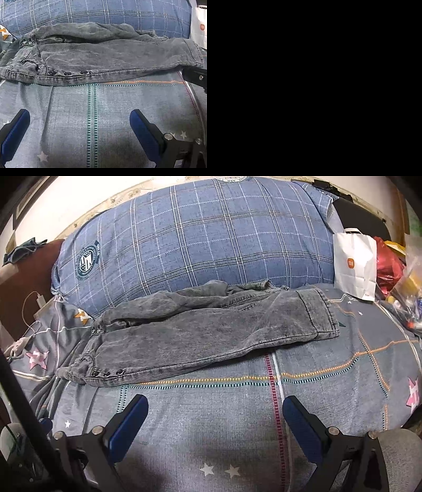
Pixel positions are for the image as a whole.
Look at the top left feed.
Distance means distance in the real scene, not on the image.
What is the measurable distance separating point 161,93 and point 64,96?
0.635 feet

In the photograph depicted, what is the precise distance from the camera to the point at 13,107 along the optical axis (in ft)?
0.588

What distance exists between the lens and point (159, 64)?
309mm

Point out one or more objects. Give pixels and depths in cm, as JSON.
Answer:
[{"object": "star-print bedsheet", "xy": [92, 119], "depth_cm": 19.1}, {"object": "grey denim pants", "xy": [100, 59], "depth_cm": 30.4}]

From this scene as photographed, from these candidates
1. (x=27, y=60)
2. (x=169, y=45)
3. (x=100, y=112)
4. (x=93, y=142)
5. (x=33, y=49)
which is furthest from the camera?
(x=169, y=45)

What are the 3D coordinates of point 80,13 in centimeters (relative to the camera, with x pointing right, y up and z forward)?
(-8.4, 29.2, 45.2)

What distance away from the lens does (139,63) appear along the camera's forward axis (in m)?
0.306

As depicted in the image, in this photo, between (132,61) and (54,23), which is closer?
(132,61)

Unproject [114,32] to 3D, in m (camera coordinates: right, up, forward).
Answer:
(0.037, 0.154, 0.360)

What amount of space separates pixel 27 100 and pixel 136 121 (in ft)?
0.619

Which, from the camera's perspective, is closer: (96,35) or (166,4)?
(96,35)

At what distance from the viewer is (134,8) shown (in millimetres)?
485

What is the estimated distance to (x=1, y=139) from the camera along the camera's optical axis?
5.4 cm

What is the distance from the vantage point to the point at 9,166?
0.114m

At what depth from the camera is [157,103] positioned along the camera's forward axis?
22.6cm

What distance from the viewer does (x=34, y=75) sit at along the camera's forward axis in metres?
0.211

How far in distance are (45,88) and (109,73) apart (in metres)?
0.128

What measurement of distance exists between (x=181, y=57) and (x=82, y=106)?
27.6 centimetres
